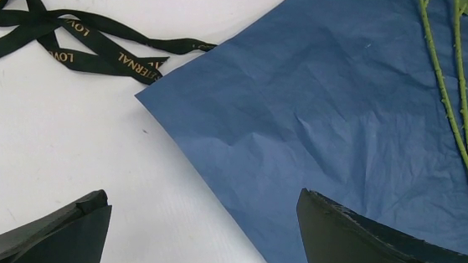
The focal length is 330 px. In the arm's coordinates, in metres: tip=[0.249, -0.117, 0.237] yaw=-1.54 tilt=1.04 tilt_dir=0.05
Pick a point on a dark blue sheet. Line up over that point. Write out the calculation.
Dark blue sheet: pixel (319, 100)
Spot straight below the gripper: (212, 205)
Offset right in the picture ≈ 0.122 m
Offset up in the picture ≈ 0.117 m
Picture right, in the arm's axes = (cos(yaw), sin(yaw)) = (cos(-1.54), sin(-1.54)) = (0.031, -1.000)
Picture up, in the arm's axes = (-sin(yaw), cos(yaw)) = (1.000, 0.031)
Move = offset right × picture right + offset up × picture up = 0.122 × (0.031, -1.000) + 0.117 × (1.000, 0.031) = (0.121, -0.118) m
Target = tip + move = (0.249, -0.117) + (0.121, -0.118) = (0.370, -0.235) m
Distance to move = √(0.121² + (-0.118)²) = 0.169 m
Lined up before the move (within 0.02 m)? 0.169 ≥ 0.02, so no
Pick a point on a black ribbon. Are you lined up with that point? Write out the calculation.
Black ribbon: pixel (36, 24)
Spot straight below the gripper: (212, 205)
Offset right in the picture ≈ -0.219 m
Offset up in the picture ≈ 0.222 m
Picture right, in the arm's axes = (cos(yaw), sin(yaw)) = (cos(-1.54), sin(-1.54)) = (0.031, -1.000)
Picture up, in the arm's axes = (-sin(yaw), cos(yaw)) = (1.000, 0.031)
Move = offset right × picture right + offset up × picture up = -0.219 × (0.031, -1.000) + 0.222 × (1.000, 0.031) = (0.215, 0.226) m
Target = tip + move = (0.249, -0.117) + (0.215, 0.226) = (0.464, 0.109) m
Distance to move = √(0.215² + 0.226²) = 0.312 m
Lined up (within 0.02 m)? 0.312 ≥ 0.02, so no
